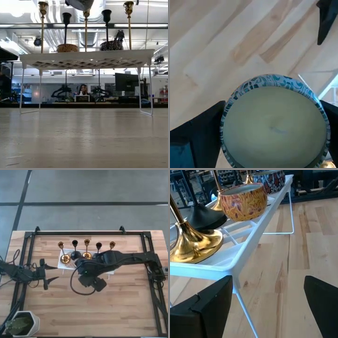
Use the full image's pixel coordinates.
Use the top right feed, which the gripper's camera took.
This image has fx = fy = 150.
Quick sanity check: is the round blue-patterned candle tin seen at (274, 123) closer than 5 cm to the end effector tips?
Yes.
